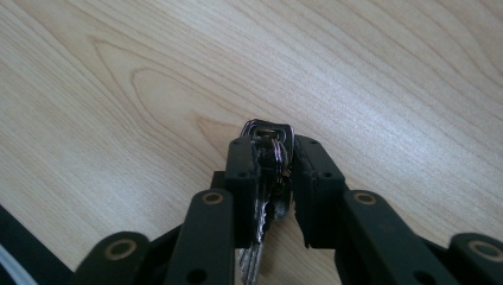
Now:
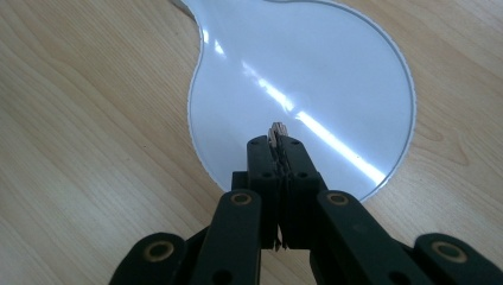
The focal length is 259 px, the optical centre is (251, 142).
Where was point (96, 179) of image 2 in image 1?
out of view
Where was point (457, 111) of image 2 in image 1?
out of view
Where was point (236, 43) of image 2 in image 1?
out of view
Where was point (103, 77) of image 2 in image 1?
out of view
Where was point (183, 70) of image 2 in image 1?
out of view
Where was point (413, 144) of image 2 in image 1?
out of view
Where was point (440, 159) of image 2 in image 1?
out of view
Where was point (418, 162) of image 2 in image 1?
out of view
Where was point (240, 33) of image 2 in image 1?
out of view
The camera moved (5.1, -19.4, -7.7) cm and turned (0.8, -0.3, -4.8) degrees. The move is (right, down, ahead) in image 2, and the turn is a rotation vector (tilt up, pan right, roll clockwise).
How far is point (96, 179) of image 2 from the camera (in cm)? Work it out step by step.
Same point in image 1: out of view, so can't triangulate
Depth by eye: about 22.2 cm
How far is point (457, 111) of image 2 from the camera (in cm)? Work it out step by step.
Same point in image 1: out of view, so can't triangulate
Depth by eye: about 19.4 cm
